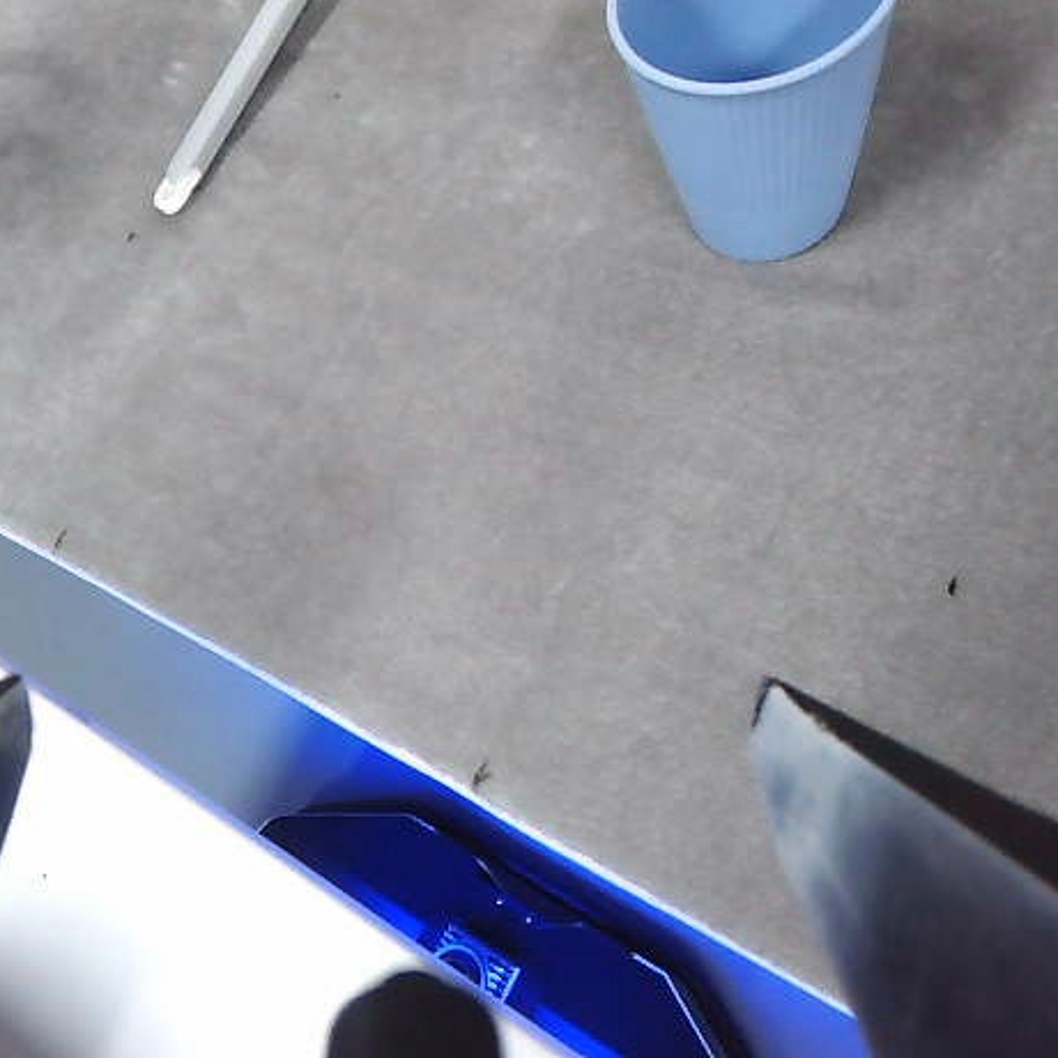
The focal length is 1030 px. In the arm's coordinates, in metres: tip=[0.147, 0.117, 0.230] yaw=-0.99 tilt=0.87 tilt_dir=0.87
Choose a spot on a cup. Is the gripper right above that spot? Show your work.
Cup: at (755, 51)
Where the gripper would land: (618, 885)
Offset right in the image ≈ 0.078 m
Offset up in the image ≈ 0.269 m
Image right, in the arm's axes = (cos(yaw), sin(yaw)) = (cos(-0.99), sin(-0.99)) = (0.549, -0.836)
Image up, in the arm's axes = (-sin(yaw), cos(yaw)) = (0.836, 0.549)
Move = offset right × image right + offset up × image up = 0.078 × (0.549, -0.836) + 0.269 × (0.836, 0.549) = (0.268, 0.082) m
Goal = tip + move = (0.147, 0.117) + (0.268, 0.082) = (0.415, 0.199) m
Length of the move = √(0.268² + 0.082²) = 0.280 m
Lined up (within 0.02 m)? 0.280 ≥ 0.02, so no
